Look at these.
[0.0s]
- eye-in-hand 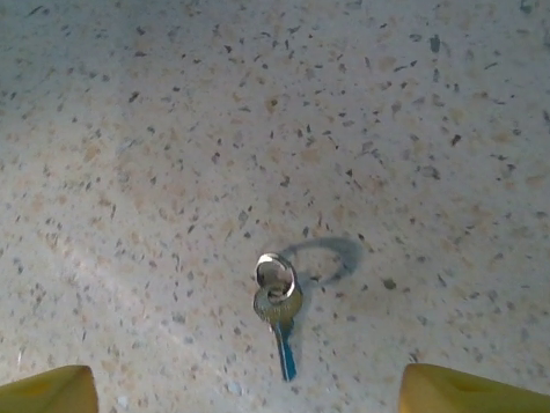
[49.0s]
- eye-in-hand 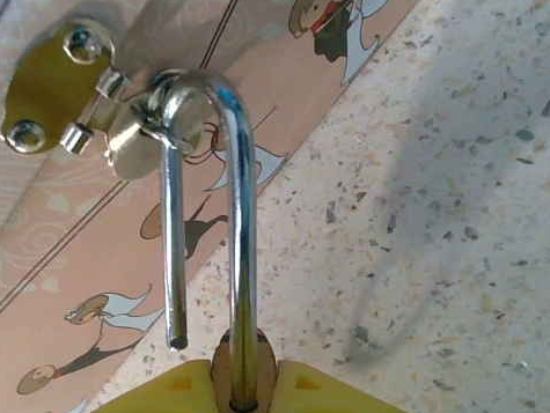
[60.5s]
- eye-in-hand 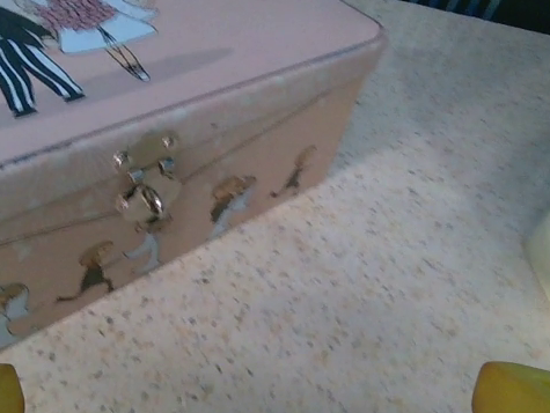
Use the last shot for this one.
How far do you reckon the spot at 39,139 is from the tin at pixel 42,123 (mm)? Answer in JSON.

{"estimate_mm": 7}

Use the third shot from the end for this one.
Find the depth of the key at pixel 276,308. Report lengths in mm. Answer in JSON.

{"estimate_mm": 146}

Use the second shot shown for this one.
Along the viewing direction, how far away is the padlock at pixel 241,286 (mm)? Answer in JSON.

{"estimate_mm": 70}

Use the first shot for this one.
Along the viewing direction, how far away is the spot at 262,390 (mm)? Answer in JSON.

{"estimate_mm": 151}

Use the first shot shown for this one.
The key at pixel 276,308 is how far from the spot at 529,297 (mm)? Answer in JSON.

{"estimate_mm": 77}

